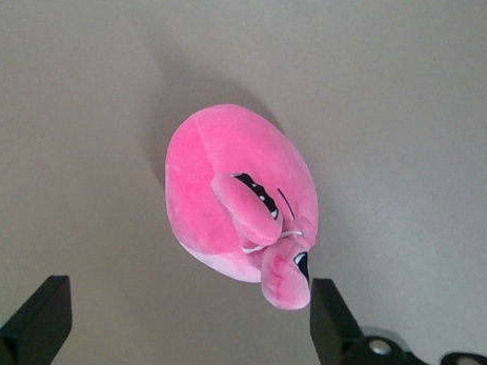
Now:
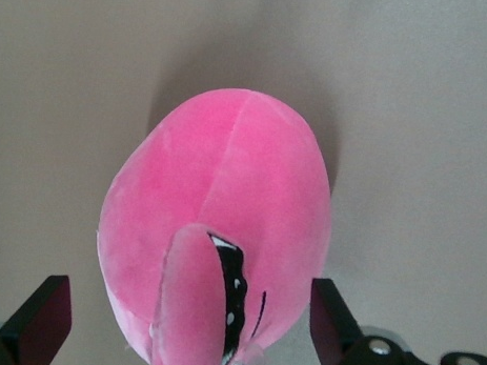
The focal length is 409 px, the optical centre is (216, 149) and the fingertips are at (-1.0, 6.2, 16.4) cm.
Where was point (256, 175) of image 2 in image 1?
[228, 143]
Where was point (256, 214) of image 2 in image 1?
[241, 158]
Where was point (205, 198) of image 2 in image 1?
[214, 171]
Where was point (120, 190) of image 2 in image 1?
[175, 209]
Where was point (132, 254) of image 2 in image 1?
[205, 226]
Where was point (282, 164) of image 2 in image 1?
[236, 129]
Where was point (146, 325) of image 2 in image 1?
[240, 250]
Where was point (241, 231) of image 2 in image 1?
[241, 169]
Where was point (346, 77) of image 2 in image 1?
[234, 67]
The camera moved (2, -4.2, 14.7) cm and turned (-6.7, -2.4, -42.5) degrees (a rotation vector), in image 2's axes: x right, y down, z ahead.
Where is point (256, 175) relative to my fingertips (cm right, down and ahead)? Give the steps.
Match in image 1: (228, 143)
Lens distortion: small
Without the rotation = (228, 143) rotated by (6.7, 2.4, 42.5) degrees = (262, 115)
Shift in y = 115 - 175 = -60 px
Pixels from centre = 115 - 149 = -34 px
Depth = (focal length * move down - pixels from centre * move ahead) / shift = (409 * (-4.2) - (-34) * 14.7) / (-60) = (-1717.8 - (-499.8)) / (-60) = -1218 / (-60) = 20.3 cm
Right of the camera = (x - centre x) * depth / focal length = (256 - 216) * 20.3 / 409 = 2.0 cm
Down from the camera = (y - centre y) * depth / focal length = (175 - 149) * 20.3 / 409 = 1.3 cm
Offset = (right, down, depth) - fingertips = (2.0, 1.3, 20.3) - (-1.0, 6.2, 16.4) = (3.0, -4.9, 3.9) cm
Is that point where the fingertips would close? no
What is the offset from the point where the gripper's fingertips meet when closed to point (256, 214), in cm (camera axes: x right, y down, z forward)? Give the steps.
Match in image 1: (241, 158)
Lens distortion: small
Without the rotation = (241, 158) rotated by (6.7, 2.4, 42.5) degrees = (261, 135)
Shift in y = 135 - 214 = -79 px
Pixels from centre = 135 - 149 = -14 px
Depth = (focal length * move down - pixels from centre * move ahead) / shift = (409 * (-4.2) - (-14) * 14.7) / (-79) = (-1717.8 - (-205.8)) / (-79) = -1512 / (-79) = 19.1 cm
Right of the camera = (x - centre x) * depth / focal length = (256 - 216) * 19.1 / 409 = 1.9 cm
Down from the camera = (y - centre y) * depth / focal length = (214 - 149) * 19.1 / 409 = 3.0 cm
Offset = (right, down, depth) - fingertips = (1.9, 3.0, 19.1) - (-1.0, 6.2, 16.4) = (2.9, -3.2, 2.7) cm
Is that point where the fingertips would close? no
